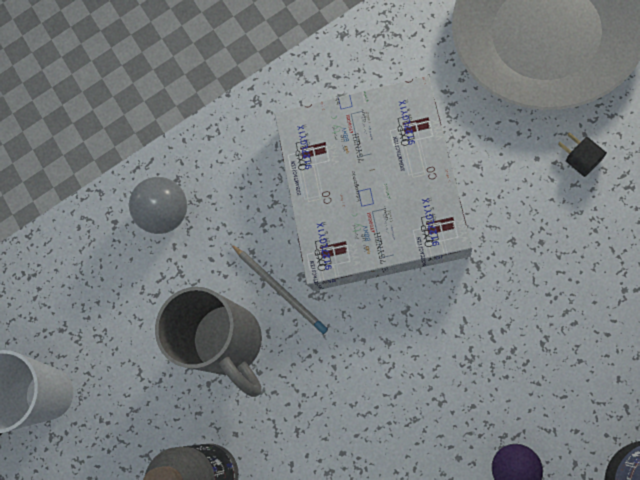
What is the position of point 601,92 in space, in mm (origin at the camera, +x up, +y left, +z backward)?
(138, -263, -697)

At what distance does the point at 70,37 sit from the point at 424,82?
4.059ft

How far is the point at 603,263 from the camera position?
0.69 metres

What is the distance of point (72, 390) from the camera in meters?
0.73

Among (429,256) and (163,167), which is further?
(163,167)

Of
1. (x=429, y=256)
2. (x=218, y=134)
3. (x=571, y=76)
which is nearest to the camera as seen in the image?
(x=429, y=256)

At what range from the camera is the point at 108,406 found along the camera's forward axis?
0.73m

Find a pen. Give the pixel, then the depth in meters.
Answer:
[281,290], 0.720 meters

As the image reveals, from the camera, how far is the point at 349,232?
2.267ft

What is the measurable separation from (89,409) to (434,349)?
0.34 meters

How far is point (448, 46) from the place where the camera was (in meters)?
0.76

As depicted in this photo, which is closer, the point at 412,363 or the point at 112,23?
the point at 412,363

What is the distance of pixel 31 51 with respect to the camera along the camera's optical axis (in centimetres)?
171.3

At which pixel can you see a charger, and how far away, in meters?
(584, 155), 0.687 meters

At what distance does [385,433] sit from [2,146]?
4.295 ft

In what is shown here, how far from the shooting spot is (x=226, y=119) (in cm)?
77.9

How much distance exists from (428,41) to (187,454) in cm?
46.4

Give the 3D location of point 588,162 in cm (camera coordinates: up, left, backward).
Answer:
(7.1, -24.6, -68.5)

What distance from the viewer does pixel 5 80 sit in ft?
5.60
